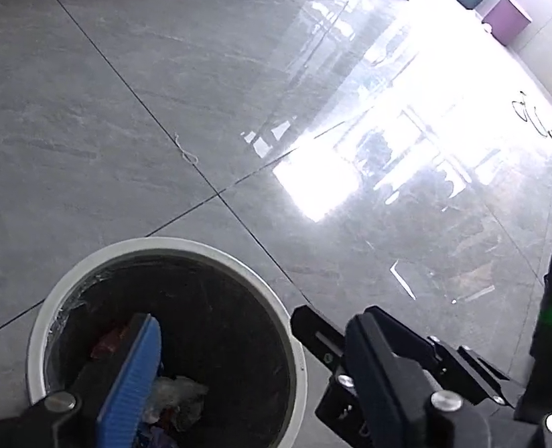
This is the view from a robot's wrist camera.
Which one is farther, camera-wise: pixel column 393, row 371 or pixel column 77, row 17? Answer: pixel column 77, row 17
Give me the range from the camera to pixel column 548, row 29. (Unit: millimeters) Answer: 2626
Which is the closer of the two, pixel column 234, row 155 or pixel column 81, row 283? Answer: pixel column 81, row 283
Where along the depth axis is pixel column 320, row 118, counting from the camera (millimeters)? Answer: 1033
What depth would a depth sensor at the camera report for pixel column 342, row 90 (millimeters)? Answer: 1157
